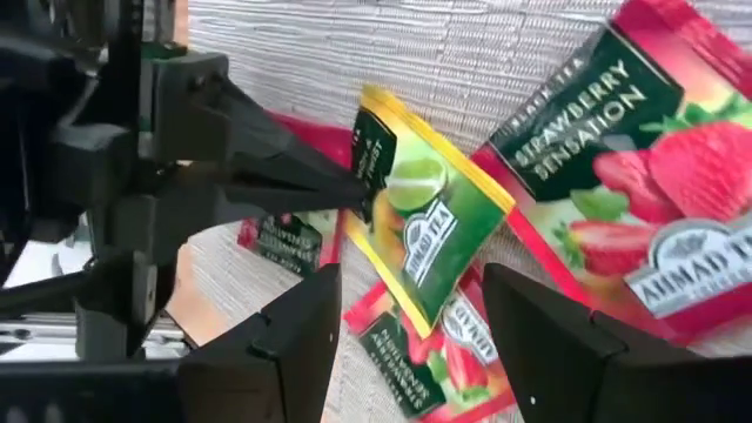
Align with the white logo at column 700, row 248: left or right?
Right
Is the yellow tea sachet at column 437, row 205 within a radius of 7 cm around the gripper fingertips?
Yes
How far ahead of your fingertips is the red strawberry tea sachet at column 442, row 370, counting only the way the gripper faces in centimetres?
2.1 cm
left/right distance from the fingertips to the red strawberry tea sachet at column 442, row 370
[centimetres]
1.3 cm right
